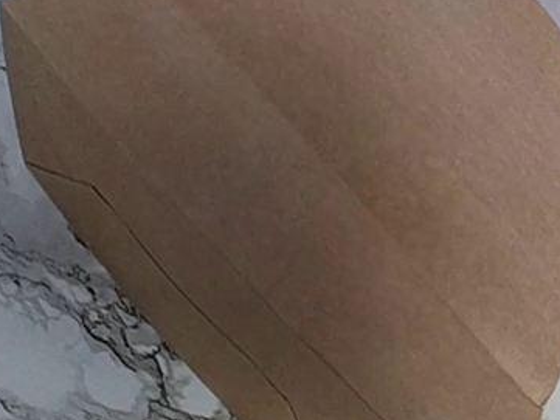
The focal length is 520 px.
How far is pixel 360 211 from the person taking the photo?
0.181m

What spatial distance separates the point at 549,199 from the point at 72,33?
0.220 m

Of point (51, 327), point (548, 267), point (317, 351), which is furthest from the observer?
point (51, 327)

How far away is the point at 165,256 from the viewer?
190 millimetres

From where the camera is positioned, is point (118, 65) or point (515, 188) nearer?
point (118, 65)

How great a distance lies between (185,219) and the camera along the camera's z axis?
0.161m

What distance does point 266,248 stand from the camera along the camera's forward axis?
164mm

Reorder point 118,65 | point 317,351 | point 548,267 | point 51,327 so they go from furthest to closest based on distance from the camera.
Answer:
point 51,327, point 548,267, point 118,65, point 317,351

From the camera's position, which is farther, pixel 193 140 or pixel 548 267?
pixel 548 267

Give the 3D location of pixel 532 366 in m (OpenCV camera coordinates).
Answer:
(0.098, 0.060, 0.181)

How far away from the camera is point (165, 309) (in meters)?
0.224

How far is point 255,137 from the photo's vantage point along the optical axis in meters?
0.180

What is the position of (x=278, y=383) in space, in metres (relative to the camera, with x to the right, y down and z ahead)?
(-0.001, 0.063, 0.185)

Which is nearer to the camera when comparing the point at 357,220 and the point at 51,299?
the point at 357,220

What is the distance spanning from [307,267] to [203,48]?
9.0cm

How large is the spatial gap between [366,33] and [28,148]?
0.173 meters

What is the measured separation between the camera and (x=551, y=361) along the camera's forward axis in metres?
0.185

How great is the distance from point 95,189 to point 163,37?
65 millimetres

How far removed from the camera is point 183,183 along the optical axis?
0.164 m

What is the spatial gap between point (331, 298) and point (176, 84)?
9.1 centimetres

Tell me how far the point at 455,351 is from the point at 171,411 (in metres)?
0.143

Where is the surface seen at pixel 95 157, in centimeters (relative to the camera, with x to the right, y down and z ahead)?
(-6.7, -2.0, 18.3)

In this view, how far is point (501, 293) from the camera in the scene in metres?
0.189
